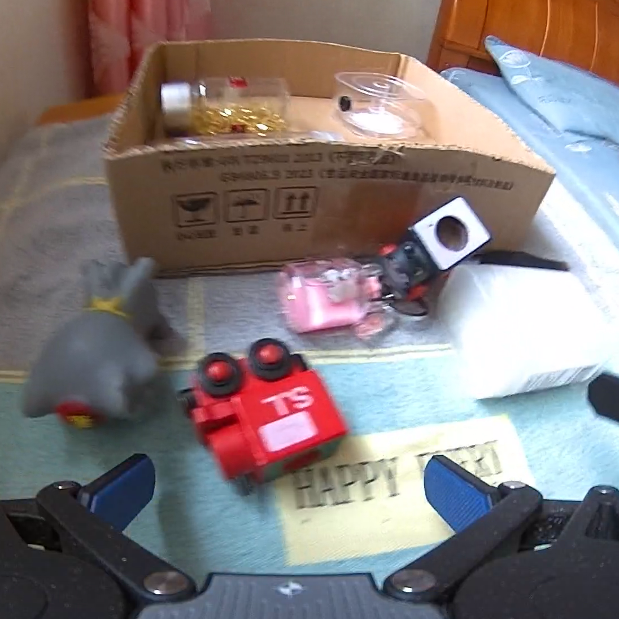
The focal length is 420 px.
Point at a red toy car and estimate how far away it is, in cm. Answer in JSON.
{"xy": [264, 414], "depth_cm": 15.0}
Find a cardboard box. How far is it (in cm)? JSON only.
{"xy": [321, 197], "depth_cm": 19.2}
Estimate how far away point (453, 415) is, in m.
0.187
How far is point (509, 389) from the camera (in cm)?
18.0
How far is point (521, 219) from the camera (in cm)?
22.8
